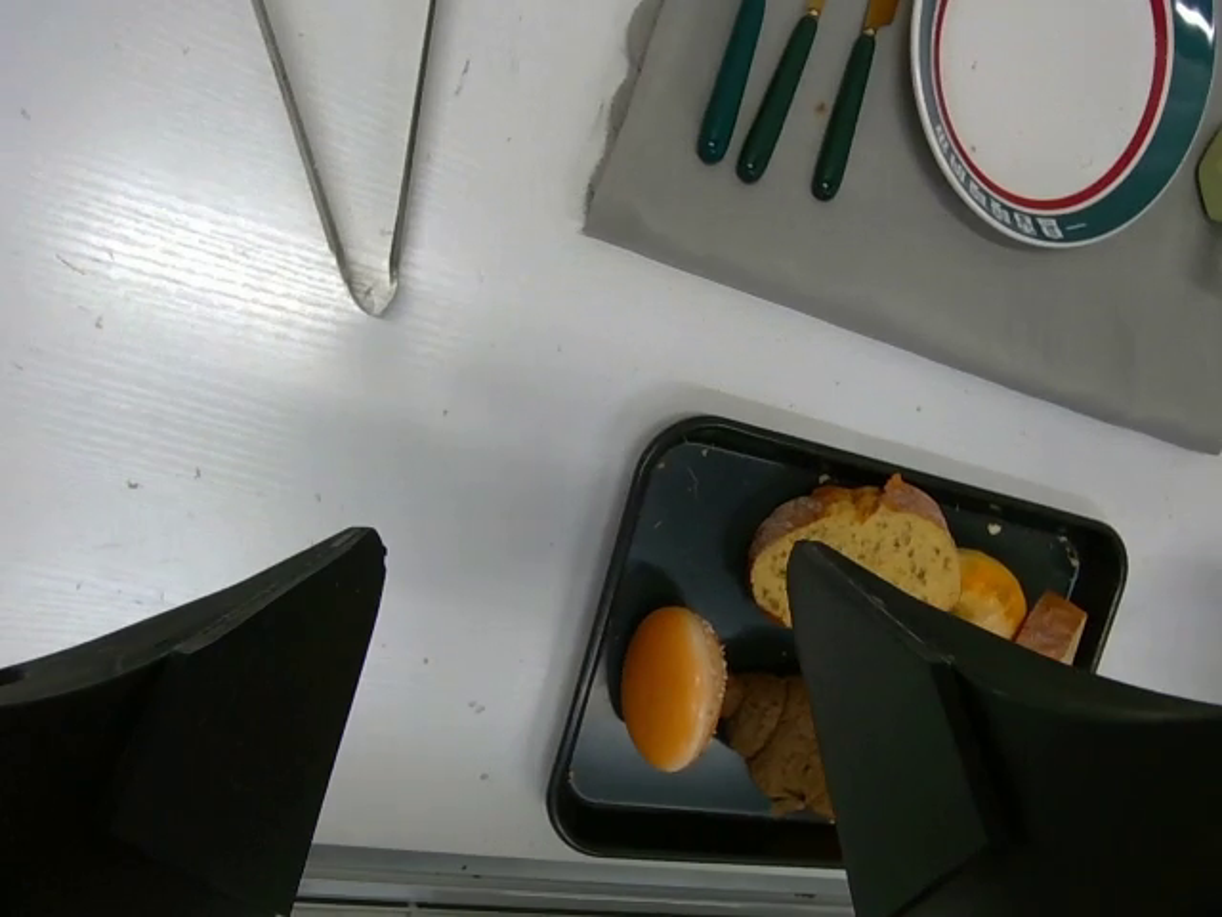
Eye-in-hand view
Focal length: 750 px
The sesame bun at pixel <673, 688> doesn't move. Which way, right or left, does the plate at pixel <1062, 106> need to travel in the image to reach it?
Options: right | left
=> left
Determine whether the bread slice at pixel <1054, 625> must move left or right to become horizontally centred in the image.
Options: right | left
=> left
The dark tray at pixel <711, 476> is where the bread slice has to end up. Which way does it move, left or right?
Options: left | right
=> left
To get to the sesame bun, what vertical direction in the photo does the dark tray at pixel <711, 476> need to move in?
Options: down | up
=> down
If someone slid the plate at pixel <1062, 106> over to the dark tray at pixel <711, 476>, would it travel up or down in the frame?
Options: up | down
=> down
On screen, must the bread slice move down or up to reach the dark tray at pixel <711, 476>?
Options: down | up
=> up
